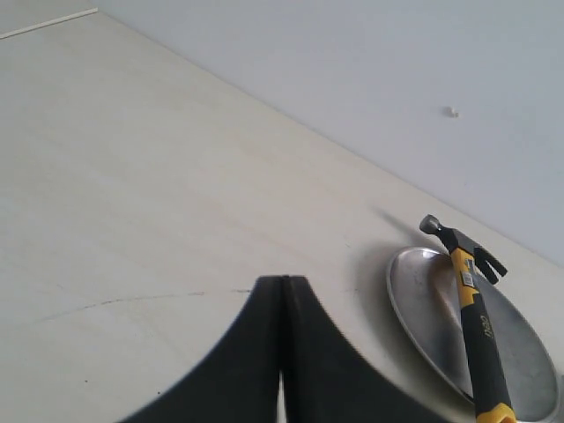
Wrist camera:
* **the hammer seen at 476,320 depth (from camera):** 16.0 in
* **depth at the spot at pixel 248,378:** 2.7 in
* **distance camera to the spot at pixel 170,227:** 14.7 in
